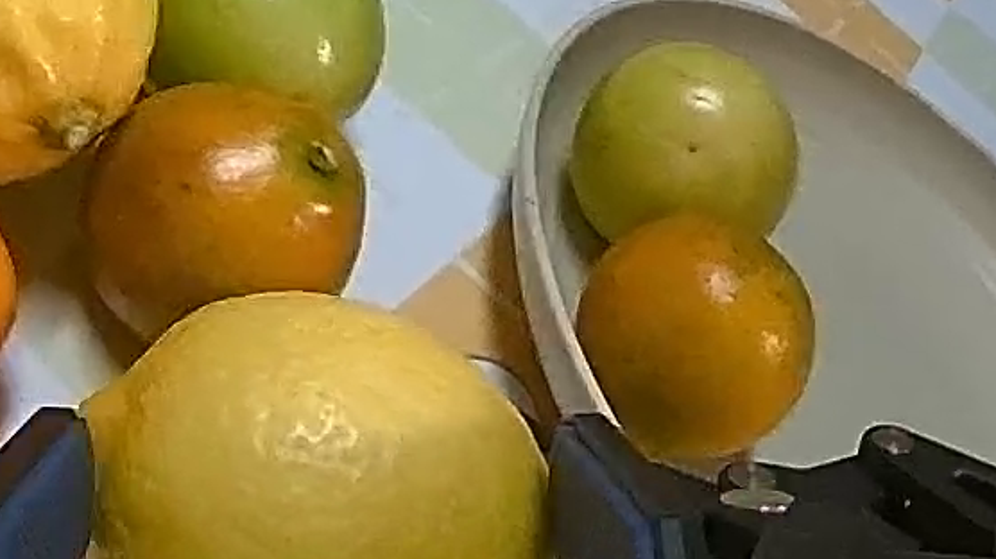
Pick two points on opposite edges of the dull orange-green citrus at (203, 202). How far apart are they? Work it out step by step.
Physical size ≈ 4.2 cm
Opposite edges: (86, 234), (359, 161)
Size in the image = √((359 − 86)² + (234 − 161)²) = 283 px
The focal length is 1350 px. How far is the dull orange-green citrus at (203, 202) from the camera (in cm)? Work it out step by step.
Distance = focal length × physical size ÷ size in the image = 1350 × 4.2 ÷ 283 = 20.0 cm
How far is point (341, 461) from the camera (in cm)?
14.2
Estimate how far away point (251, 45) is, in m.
0.223
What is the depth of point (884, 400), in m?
0.281
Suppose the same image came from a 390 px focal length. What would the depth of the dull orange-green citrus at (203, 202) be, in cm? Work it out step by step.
Distance = focal length × physical size ÷ size in the image = 390 × 4.2 ÷ 283 = 5.8 cm
